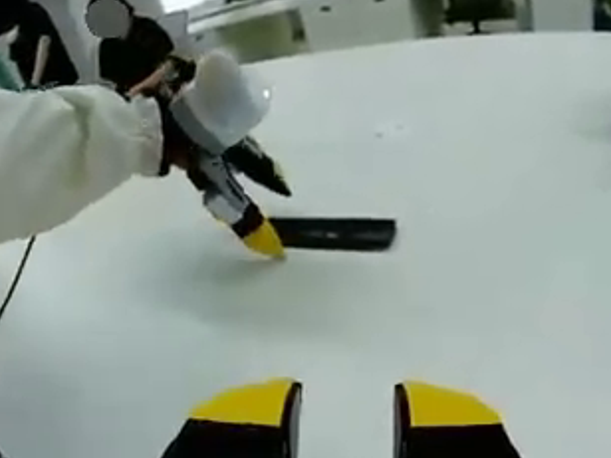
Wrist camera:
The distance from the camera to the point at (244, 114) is 334 mm.
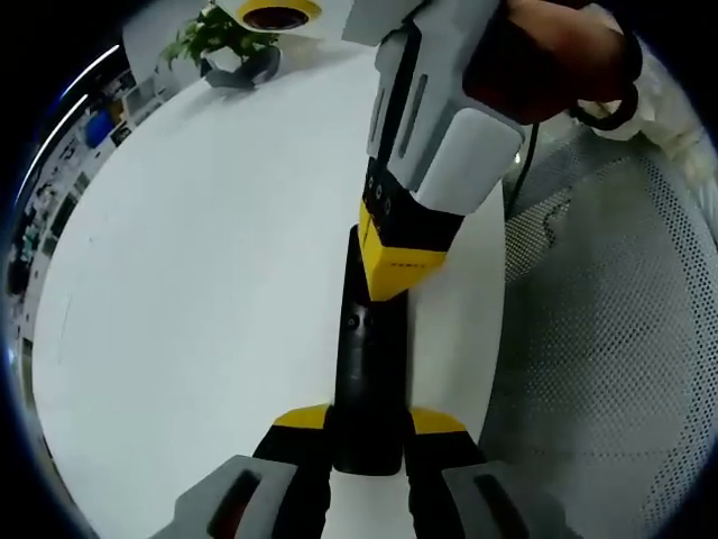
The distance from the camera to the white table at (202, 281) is 152 mm.
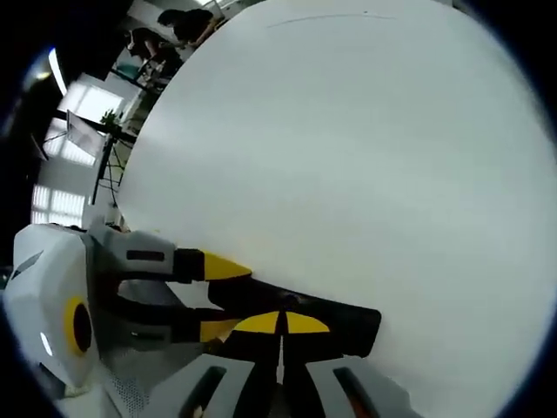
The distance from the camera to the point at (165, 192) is 257 mm.
